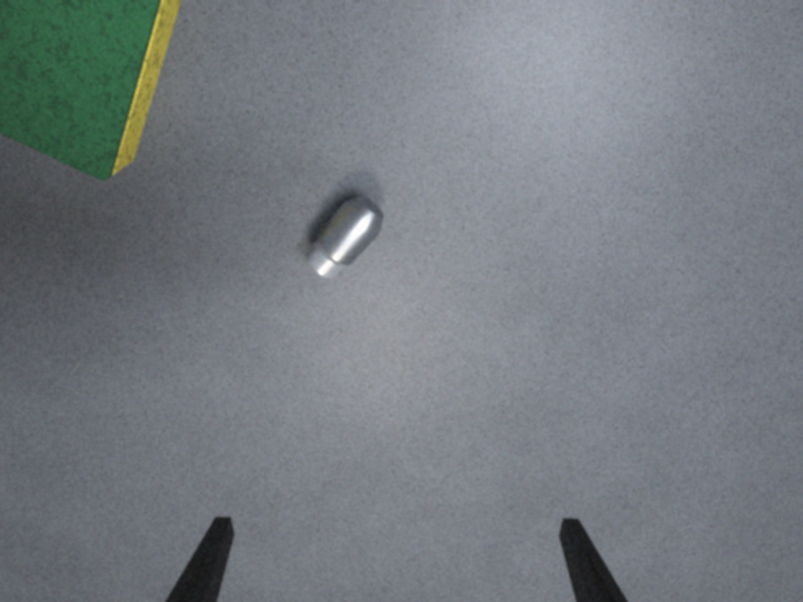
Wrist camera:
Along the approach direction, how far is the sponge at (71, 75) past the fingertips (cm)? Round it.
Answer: Something like 16 cm.
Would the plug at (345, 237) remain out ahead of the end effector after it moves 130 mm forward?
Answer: Yes.
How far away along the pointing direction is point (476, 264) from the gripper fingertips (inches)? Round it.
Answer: Roughly 8 in ahead of the tips.
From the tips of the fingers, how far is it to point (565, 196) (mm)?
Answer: Point (565, 196) is 210 mm away.
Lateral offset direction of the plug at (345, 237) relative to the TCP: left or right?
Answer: That's left.
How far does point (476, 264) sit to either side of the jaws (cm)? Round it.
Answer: From here, 4 cm right.
